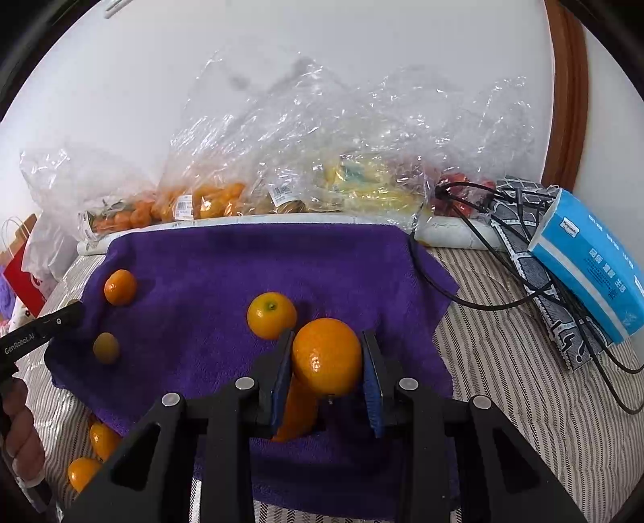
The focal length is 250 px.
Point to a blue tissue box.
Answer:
[591, 261]

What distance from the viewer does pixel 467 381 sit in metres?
0.138

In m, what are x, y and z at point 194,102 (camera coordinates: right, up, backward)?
(-0.186, 0.242, -0.249)

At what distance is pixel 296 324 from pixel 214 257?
126 mm

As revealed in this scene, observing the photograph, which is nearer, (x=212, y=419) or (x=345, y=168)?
(x=212, y=419)

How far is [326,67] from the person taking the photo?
0.253 m

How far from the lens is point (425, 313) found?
5.59 inches

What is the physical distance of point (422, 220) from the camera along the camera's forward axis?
211 mm

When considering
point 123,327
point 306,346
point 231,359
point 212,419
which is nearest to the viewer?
point 212,419

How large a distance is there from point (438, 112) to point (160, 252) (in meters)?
0.361

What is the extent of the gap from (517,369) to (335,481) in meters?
0.148

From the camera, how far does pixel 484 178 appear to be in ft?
0.789

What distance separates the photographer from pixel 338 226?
0.218m

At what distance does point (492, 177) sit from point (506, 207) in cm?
4.7

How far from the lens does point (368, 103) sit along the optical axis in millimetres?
228

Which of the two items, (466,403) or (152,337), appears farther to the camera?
(152,337)

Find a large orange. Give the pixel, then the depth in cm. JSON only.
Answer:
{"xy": [327, 356], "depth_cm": 9.4}

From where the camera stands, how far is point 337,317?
18.2 cm

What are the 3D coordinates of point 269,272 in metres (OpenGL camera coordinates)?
(-0.052, 0.001, -0.223)
